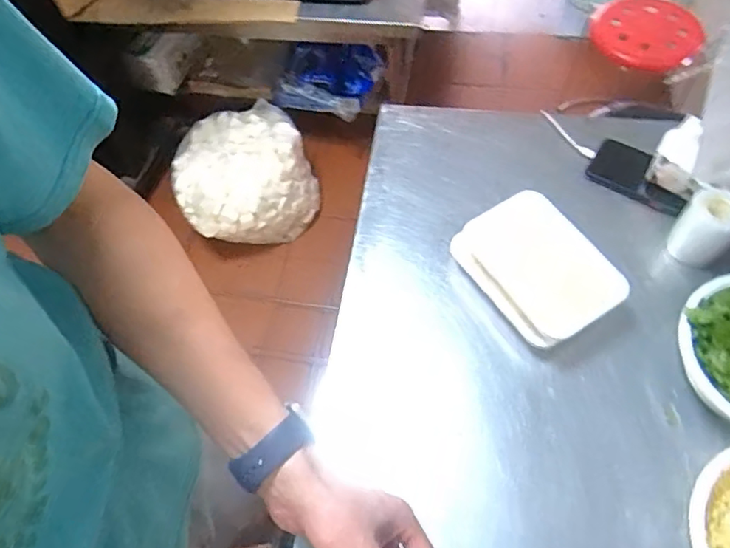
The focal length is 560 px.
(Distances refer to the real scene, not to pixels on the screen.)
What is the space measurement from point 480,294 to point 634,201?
256 mm

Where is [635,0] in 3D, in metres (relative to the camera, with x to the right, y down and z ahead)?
(0.738, -0.744, 1.476)

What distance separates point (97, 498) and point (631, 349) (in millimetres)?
533

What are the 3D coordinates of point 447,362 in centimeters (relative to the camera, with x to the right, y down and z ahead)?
(9.4, 9.9, 64.4)

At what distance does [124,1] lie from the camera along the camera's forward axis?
1.46 metres

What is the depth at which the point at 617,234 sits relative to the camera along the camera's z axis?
0.72m

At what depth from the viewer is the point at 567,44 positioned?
2.04m

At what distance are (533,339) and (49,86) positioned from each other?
501 millimetres

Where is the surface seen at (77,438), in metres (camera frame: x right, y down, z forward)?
(-0.165, 0.094, 0.334)

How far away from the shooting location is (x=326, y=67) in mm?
1642

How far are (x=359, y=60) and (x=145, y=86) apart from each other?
718 mm

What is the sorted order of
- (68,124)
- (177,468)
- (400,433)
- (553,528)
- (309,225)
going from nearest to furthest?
(68,124) → (177,468) → (553,528) → (400,433) → (309,225)

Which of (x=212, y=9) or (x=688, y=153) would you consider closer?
(x=688, y=153)

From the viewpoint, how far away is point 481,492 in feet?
1.90

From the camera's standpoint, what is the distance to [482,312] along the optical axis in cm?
65.5

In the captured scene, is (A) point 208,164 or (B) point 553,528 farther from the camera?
(A) point 208,164

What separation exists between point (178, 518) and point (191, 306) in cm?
16.9

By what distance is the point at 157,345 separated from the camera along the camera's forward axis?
0.39 meters

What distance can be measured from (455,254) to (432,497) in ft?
0.86

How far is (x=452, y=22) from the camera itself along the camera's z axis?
7.502 feet

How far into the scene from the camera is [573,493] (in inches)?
22.32

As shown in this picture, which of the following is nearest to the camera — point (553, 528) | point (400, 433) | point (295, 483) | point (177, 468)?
point (295, 483)
